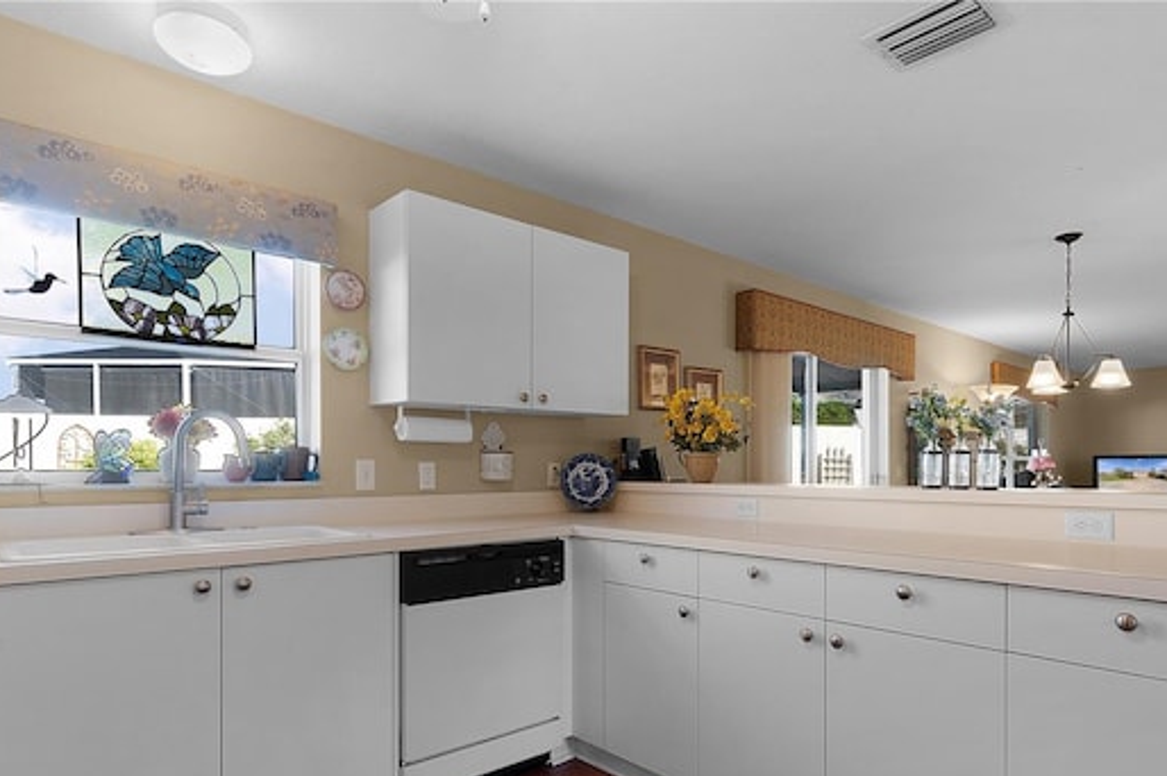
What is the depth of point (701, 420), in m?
3.17
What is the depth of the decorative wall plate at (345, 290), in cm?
269.9
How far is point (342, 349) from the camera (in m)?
2.70
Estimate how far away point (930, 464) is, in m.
2.41
